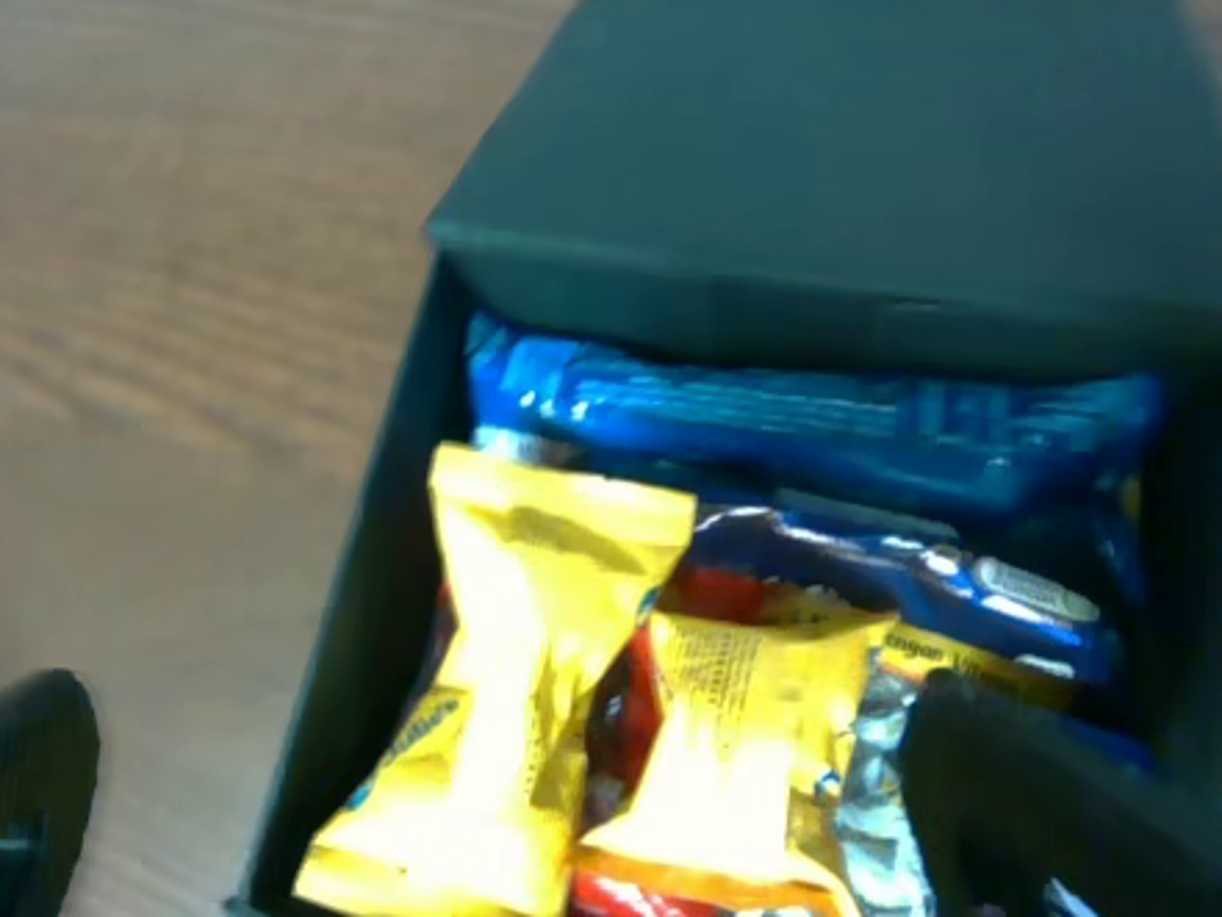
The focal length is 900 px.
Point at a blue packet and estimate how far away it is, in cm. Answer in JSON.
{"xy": [968, 450], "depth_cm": 21.6}
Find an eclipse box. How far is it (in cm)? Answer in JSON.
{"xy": [857, 156], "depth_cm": 25.1}
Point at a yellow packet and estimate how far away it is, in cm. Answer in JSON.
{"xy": [450, 835], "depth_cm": 20.4}
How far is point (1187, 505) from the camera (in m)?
0.20
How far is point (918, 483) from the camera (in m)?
0.22
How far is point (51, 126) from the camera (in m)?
0.43
